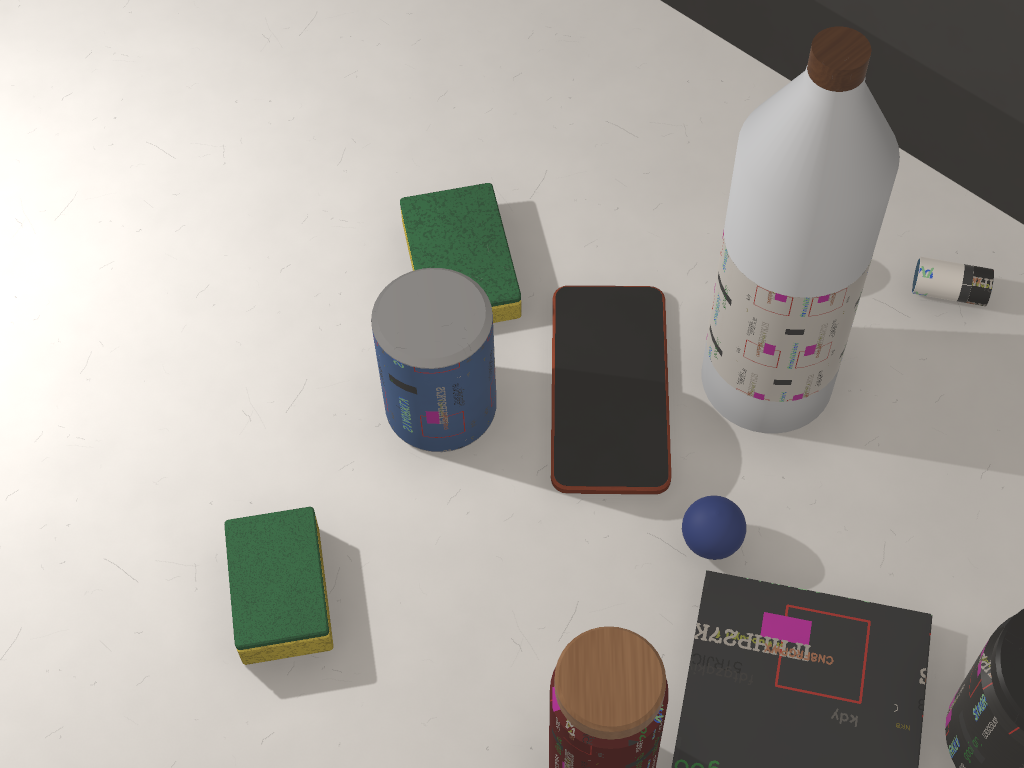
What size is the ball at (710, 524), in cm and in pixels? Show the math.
Physical size ≈ 3.9 cm
Endpoints: (691, 505), (736, 550)
Apparent size = sqrt((736 - 691)^2 + (550 - 505)^2) = 64 px
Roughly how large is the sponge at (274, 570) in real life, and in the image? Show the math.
Physical size ≈ 9.0 cm
Endpoints: (268, 513), (285, 657)
Apparent size = sqrt((285 - 268)^2 + (657 - 513)^2) = 145 px
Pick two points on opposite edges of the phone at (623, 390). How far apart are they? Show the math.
Physical size ≈ 7.7 cm
Endpoints: (552, 390), (668, 390)
Apparent size = 668 - 552 = 116 px
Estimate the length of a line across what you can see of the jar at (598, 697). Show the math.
Physical size ≈ 6.0 cm
Endpoints: (550, 697), (668, 697)
Apparent size = 668 - 550 = 118 px
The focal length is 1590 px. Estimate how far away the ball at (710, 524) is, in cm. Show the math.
Distance = focal length * physical size / apparent size = 1590 * 3.9 / 64 = 96.9 cm
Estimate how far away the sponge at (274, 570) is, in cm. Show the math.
Distance = focal length * physical size / apparent size = 1590 * 9.0 / 145 = 98.7 cm
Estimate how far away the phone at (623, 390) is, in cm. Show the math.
Distance = focal length * physical size / apparent size = 1590 * 7.7 / 116 = 105.5 cm
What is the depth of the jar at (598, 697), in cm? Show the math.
Distance = focal length * physical size / apparent size = 1590 * 6.0 / 118 = 80.8 cm
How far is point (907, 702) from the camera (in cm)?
92.8
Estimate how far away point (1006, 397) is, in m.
1.053
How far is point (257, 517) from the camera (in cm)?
98.1
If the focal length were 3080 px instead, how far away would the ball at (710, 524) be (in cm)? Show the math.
Distance = focal length * physical size / apparent size = 3080 * 3.9 / 64 = 187.7 cm
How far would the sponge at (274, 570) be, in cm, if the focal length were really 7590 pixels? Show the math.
Distance = focal length * physical size / apparent size = 7590 * 9.0 / 145 = 471.1 cm
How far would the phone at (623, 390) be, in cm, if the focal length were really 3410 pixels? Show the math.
Distance = focal length * physical size / apparent size = 3410 * 7.7 / 116 = 226.4 cm
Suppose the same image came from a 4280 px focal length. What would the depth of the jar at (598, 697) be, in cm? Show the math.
Distance = focal length * physical size / apparent size = 4280 * 6.0 / 118 = 217.6 cm
